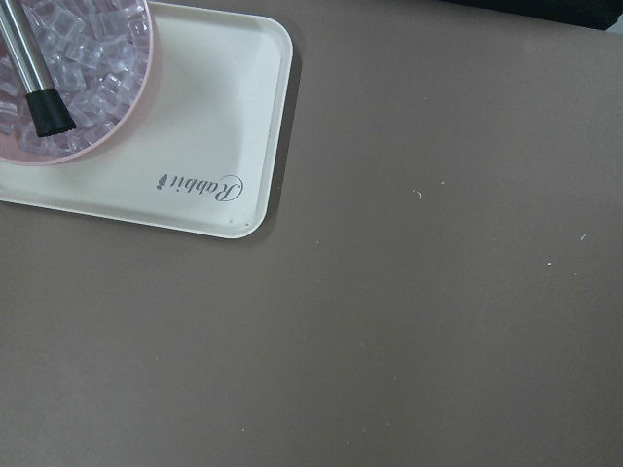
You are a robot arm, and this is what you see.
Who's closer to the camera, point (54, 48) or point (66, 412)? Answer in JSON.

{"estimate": "point (54, 48)"}

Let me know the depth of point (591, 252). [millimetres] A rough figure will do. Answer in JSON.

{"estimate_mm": 441}

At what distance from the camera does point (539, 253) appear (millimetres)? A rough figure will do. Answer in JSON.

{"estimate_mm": 444}

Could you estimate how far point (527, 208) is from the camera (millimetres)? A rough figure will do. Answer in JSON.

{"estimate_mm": 444}

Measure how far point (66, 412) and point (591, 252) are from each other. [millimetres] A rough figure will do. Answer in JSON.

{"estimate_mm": 553}

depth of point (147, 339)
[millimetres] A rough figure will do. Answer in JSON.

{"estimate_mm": 463}

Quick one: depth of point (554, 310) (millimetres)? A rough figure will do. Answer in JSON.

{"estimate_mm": 444}

